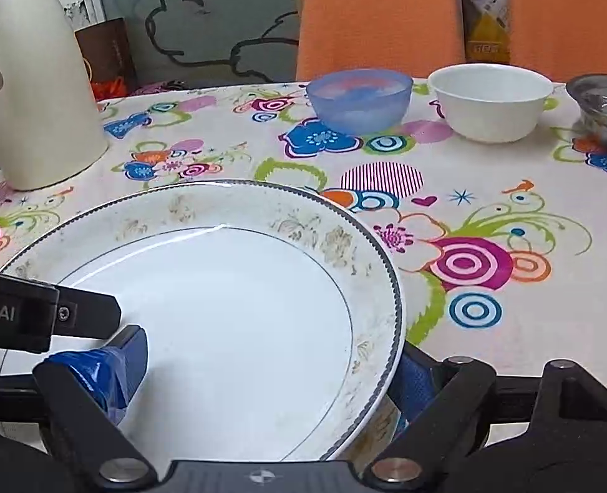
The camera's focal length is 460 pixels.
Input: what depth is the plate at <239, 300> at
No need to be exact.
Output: around 7in
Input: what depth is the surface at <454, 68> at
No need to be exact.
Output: around 16in
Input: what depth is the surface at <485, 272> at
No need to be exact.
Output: around 10in
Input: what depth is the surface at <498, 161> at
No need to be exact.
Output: around 14in
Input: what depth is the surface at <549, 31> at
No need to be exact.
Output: around 31in
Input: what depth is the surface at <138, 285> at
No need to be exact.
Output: around 7in
